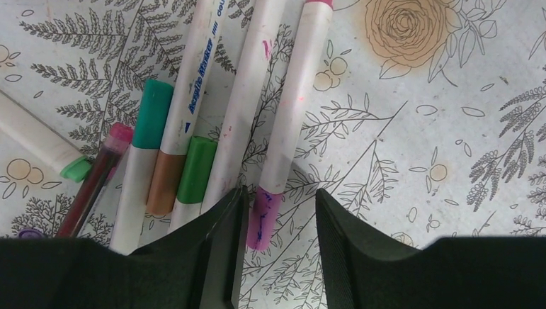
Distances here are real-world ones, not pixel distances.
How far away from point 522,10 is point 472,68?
3.5 cm

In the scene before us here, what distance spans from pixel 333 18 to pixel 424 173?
0.294ft

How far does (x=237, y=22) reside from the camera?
138 mm

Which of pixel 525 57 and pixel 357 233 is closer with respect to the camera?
pixel 357 233

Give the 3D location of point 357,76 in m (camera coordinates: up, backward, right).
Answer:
(0.038, -0.144, 0.041)

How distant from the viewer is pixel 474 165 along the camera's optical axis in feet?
0.505

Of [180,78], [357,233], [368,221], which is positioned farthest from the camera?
[368,221]

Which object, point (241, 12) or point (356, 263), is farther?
point (241, 12)

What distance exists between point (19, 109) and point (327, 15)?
145mm

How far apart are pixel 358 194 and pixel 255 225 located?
0.179ft

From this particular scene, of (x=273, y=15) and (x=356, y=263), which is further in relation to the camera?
(x=273, y=15)

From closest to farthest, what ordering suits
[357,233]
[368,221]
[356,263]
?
[356,263] → [357,233] → [368,221]

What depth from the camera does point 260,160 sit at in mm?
150

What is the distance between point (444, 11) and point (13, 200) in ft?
0.740

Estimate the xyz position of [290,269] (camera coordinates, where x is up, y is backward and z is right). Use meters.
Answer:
(-0.061, -0.162, 0.010)

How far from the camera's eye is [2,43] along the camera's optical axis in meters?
0.138

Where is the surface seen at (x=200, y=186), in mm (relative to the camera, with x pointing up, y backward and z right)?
(-15, -144, -34)

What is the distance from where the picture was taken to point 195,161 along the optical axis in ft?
0.463

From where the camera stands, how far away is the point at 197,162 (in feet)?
0.463

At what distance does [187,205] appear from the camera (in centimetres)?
14.7

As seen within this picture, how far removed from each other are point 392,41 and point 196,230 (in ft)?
0.398

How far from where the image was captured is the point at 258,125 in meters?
0.147

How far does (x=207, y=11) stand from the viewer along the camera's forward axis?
0.130 meters
